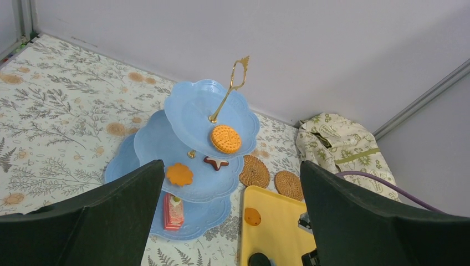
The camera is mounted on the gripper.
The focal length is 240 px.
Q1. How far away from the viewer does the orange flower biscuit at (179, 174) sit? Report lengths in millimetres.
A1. Around 386 mm.

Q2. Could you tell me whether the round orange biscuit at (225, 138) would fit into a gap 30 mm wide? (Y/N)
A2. N

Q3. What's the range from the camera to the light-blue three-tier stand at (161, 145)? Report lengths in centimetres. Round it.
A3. Maybe 42 cm.

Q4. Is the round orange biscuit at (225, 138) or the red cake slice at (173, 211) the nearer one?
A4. That's the round orange biscuit.

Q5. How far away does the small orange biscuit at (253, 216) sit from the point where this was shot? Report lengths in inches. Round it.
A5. 21 in from the camera.

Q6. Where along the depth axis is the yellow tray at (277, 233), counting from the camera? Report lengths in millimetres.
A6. I'd say 542 mm.

